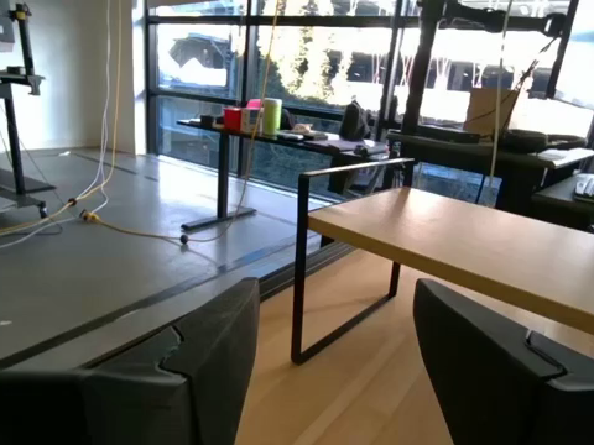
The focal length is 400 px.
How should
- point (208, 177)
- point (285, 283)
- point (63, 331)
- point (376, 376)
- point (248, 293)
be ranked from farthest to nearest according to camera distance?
1. point (208, 177)
2. point (63, 331)
3. point (285, 283)
4. point (376, 376)
5. point (248, 293)

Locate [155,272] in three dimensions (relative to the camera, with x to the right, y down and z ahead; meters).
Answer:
(-0.829, 0.294, 2.352)

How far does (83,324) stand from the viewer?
1817 mm

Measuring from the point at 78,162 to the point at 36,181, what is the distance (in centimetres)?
106.2

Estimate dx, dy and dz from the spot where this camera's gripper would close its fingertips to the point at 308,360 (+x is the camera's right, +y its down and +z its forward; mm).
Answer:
(0, 115, 281)

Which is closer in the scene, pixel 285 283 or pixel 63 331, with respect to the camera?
pixel 285 283

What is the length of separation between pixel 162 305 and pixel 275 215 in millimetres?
1652

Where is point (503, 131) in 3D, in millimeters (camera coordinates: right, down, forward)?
(547, -241, 1052)

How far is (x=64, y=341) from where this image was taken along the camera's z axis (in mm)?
1694

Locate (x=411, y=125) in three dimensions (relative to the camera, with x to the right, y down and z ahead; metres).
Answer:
(0.349, -0.296, 1.219)

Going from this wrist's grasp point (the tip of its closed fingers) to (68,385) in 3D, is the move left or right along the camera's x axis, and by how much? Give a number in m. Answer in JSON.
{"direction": "left", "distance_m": 0.031}

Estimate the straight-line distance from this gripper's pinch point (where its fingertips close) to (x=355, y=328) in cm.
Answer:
35.8

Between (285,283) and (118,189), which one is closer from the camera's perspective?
(285,283)

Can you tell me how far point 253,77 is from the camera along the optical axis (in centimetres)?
413.8

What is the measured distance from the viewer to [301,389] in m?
0.350

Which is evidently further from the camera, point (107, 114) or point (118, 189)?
point (107, 114)

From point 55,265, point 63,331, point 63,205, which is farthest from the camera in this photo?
point 63,205

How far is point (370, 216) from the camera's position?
1.413 feet

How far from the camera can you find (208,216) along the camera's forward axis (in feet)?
10.784

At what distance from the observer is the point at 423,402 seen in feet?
1.137

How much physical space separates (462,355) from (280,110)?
2.565 meters

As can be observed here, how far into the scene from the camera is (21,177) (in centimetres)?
295.8

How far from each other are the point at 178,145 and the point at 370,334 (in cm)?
478.6

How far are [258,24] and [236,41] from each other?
1.004 feet

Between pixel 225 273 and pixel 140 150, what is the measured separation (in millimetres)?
3207

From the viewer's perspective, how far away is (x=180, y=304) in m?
2.051

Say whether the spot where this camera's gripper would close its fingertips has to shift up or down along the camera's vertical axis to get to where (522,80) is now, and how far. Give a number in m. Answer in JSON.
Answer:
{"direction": "up", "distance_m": 0.405}
